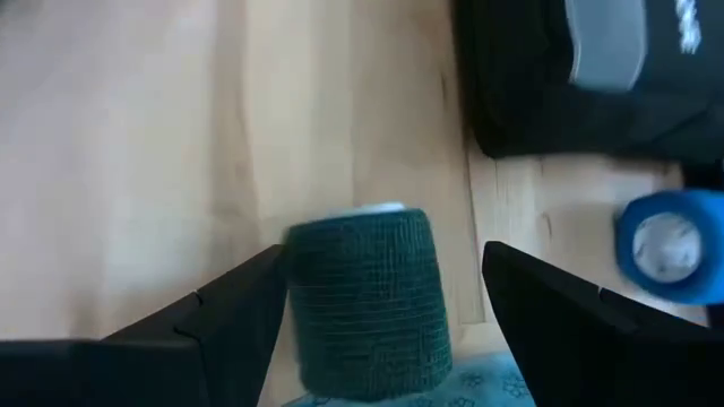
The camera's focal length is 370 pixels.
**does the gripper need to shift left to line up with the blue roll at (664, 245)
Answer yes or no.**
No.

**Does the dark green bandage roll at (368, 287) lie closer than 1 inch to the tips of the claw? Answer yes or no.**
Yes.

